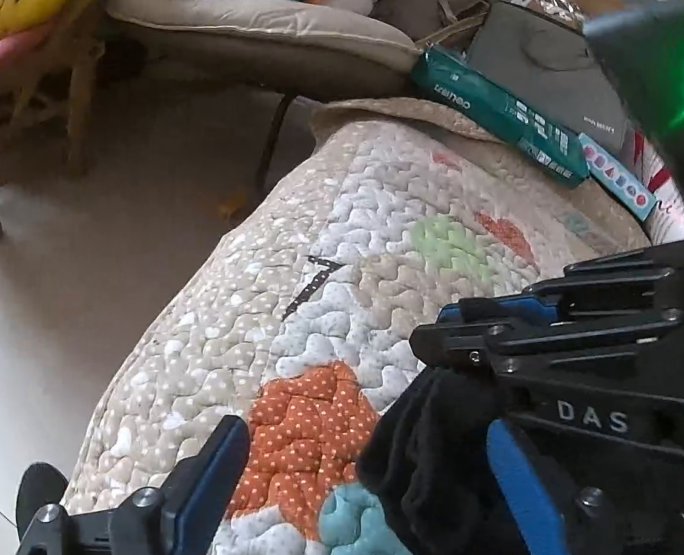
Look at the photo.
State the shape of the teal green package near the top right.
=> A long rectangular box
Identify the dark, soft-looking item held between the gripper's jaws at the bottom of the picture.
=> It is a crumpled piece of black fabric.
Please estimate how far the point at pixel column 548, row 71 lies from point column 533, row 352. (Unit: m) Answer in JSON.
=> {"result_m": 0.818}
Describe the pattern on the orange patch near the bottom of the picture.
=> It is covered in small white polka dots.
